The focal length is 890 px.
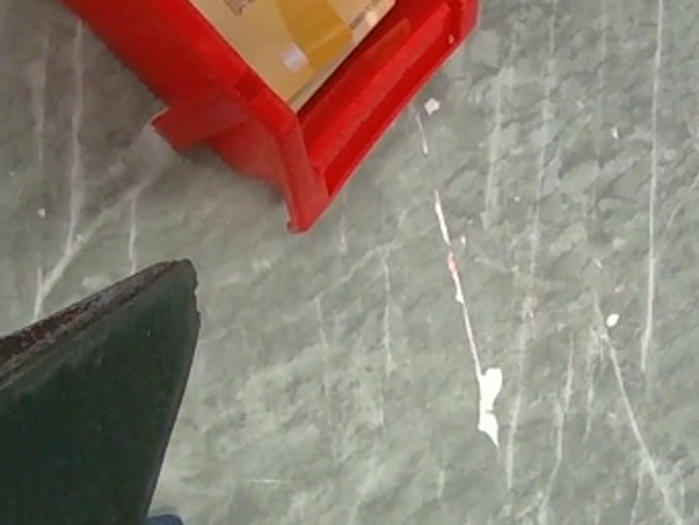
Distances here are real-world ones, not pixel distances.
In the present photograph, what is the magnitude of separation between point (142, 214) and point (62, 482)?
22.5 cm

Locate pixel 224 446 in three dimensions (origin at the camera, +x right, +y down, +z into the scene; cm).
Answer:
(-4.4, 6.6, 34.1)

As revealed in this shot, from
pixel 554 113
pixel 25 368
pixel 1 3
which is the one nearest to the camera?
pixel 25 368

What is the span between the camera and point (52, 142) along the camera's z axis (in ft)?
1.039

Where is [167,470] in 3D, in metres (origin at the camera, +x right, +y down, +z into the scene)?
(-0.062, 0.072, 0.331)

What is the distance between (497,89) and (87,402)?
0.319m

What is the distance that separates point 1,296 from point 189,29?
113 millimetres

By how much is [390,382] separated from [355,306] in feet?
0.115

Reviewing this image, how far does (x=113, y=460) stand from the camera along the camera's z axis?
4.96 inches

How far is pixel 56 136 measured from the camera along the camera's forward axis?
1.041ft

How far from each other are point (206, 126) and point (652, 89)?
0.261 metres

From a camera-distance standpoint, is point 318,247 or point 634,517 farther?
point 634,517

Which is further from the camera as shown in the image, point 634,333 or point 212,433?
point 634,333

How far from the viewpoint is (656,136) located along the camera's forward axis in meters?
0.453

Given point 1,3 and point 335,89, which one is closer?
point 1,3

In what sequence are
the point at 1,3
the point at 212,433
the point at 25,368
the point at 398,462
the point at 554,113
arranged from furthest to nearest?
1. the point at 554,113
2. the point at 398,462
3. the point at 212,433
4. the point at 1,3
5. the point at 25,368

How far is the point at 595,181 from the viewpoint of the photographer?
0.430 meters

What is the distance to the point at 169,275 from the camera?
14.7cm

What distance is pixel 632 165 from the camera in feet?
1.453

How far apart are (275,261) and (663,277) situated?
216mm

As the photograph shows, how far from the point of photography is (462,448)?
1.273 ft

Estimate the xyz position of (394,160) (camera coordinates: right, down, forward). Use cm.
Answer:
(2.0, -4.3, 37.7)

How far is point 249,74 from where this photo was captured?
26.5cm
